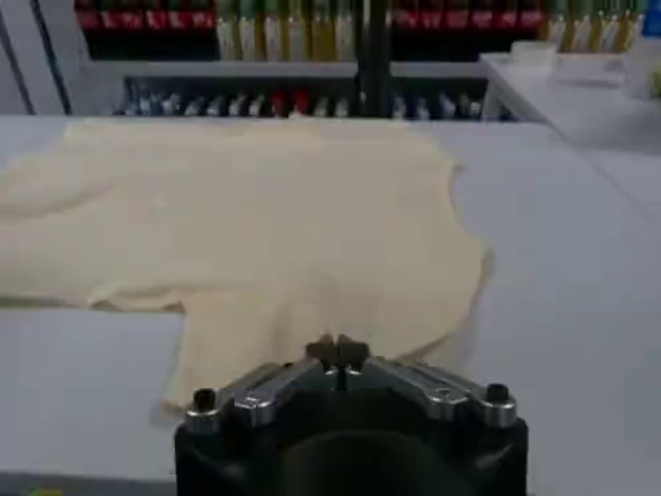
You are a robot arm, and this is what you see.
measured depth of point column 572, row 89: 888 millimeters
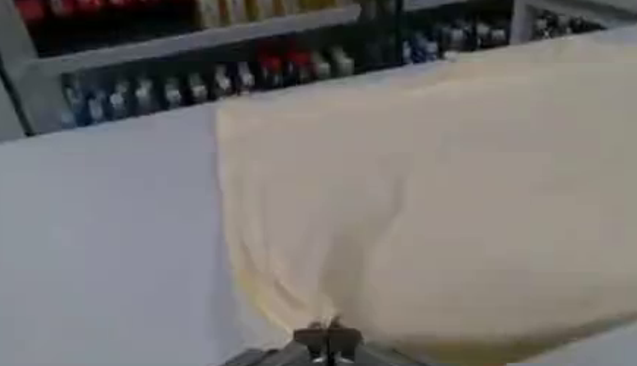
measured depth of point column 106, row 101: 1382 millimeters
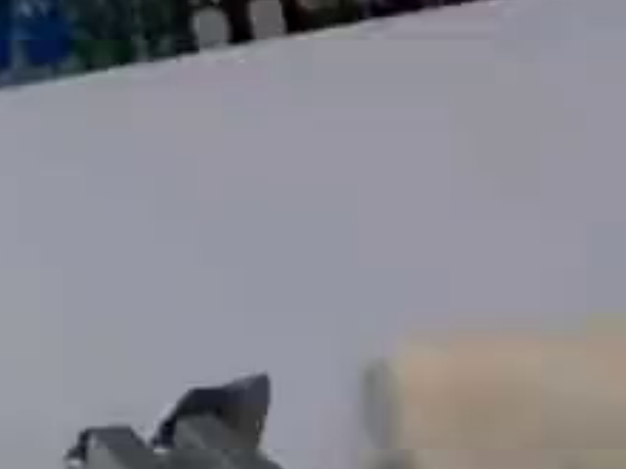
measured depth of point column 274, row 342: 299 millimeters
